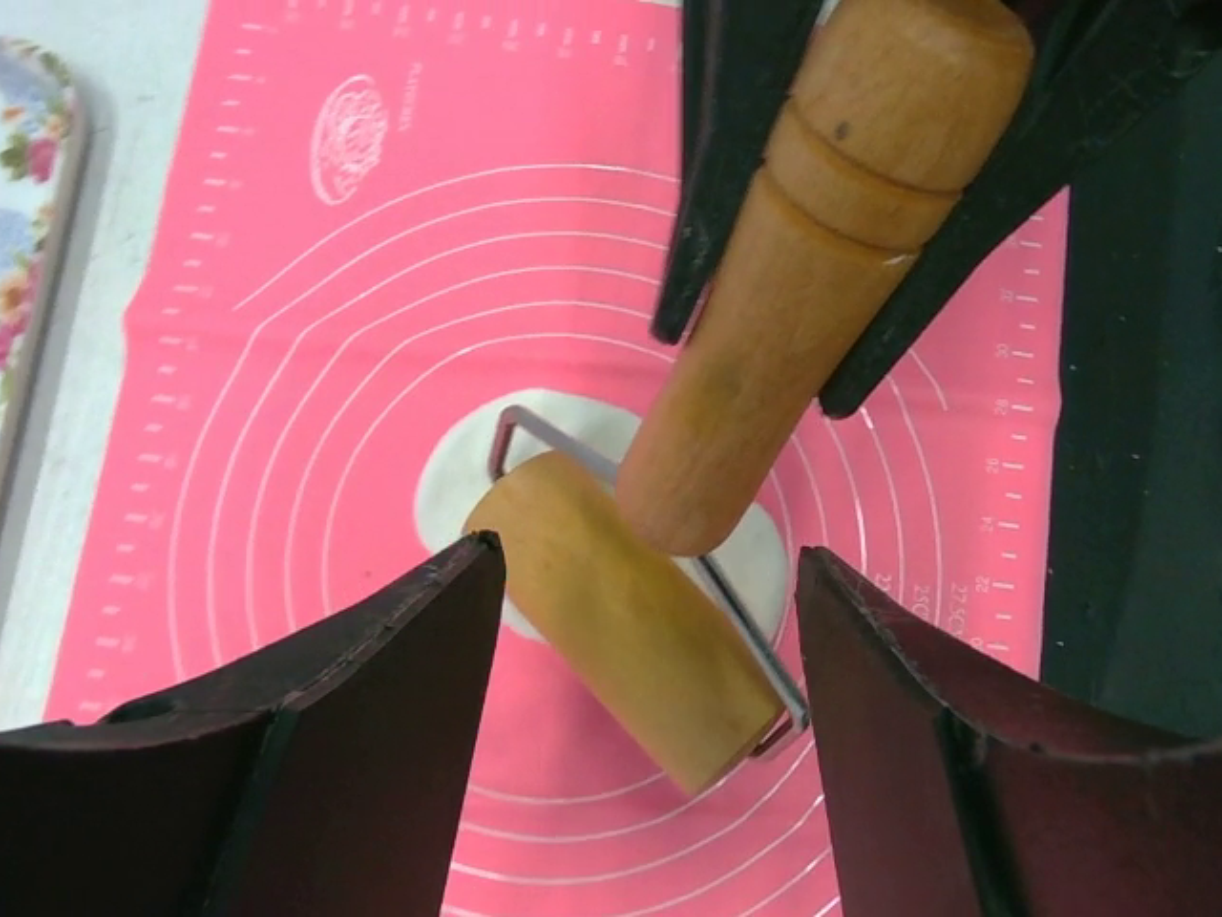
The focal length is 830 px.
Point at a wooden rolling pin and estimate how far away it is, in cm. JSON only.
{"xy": [911, 81], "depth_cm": 10.1}
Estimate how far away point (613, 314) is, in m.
0.27
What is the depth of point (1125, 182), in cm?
28.1
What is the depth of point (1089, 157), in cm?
11.7
